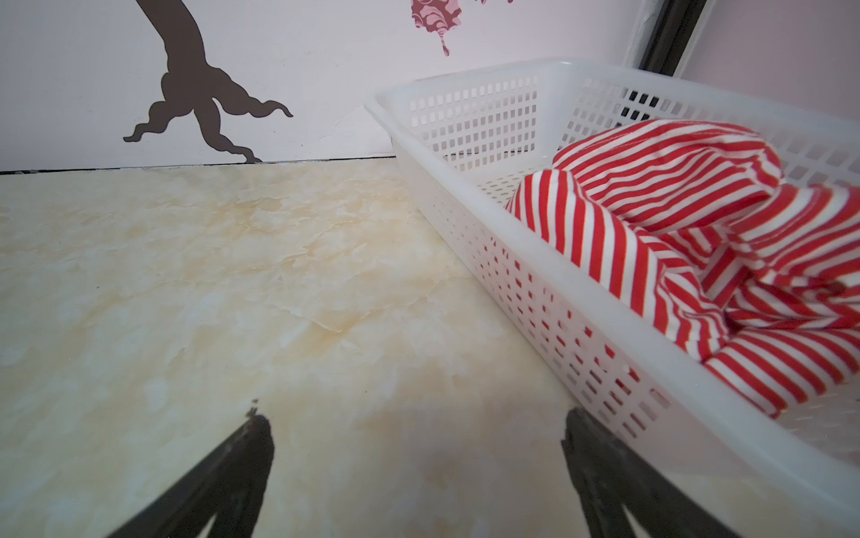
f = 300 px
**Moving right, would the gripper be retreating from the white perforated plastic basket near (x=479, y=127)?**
No.

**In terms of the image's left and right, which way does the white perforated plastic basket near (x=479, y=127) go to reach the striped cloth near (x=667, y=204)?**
right

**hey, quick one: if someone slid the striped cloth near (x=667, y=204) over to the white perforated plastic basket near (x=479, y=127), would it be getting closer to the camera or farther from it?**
farther

